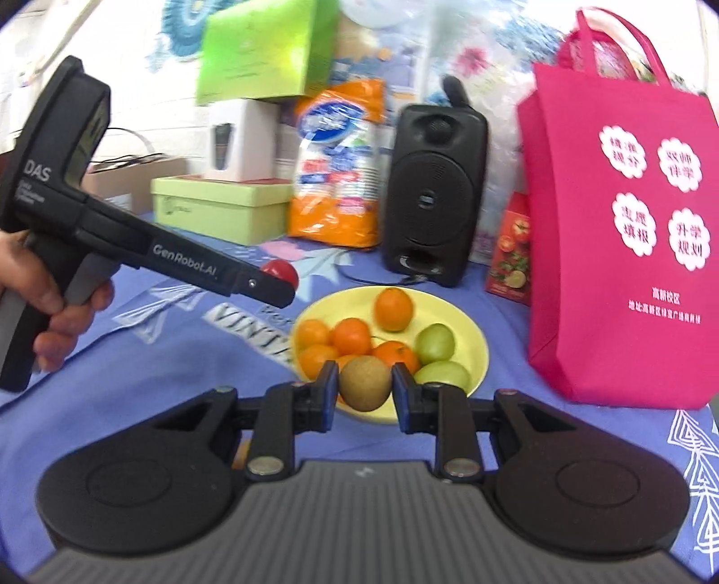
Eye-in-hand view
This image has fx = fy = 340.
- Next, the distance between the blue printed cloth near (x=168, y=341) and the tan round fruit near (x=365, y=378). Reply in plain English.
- approx 248 millimetres
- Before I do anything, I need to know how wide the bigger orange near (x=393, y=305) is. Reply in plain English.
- Somewhere near 39 millimetres.
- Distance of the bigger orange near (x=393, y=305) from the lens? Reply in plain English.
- Looks like 318 millimetres.
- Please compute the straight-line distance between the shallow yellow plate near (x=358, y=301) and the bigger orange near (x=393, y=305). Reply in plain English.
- I get 58 millimetres.
